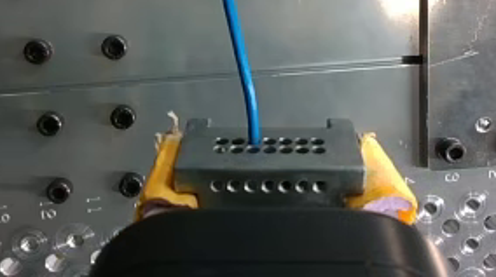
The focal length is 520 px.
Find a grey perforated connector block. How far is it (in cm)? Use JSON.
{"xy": [301, 169], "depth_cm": 10.6}
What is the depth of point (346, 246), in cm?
7.2
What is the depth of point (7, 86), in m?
0.217
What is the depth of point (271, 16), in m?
0.219
